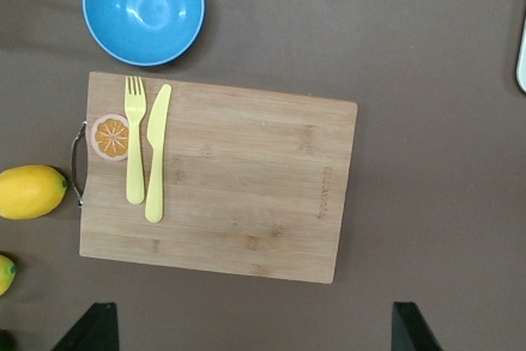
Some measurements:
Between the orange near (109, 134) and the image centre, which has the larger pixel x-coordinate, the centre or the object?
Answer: the centre
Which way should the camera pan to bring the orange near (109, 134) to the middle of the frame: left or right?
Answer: left
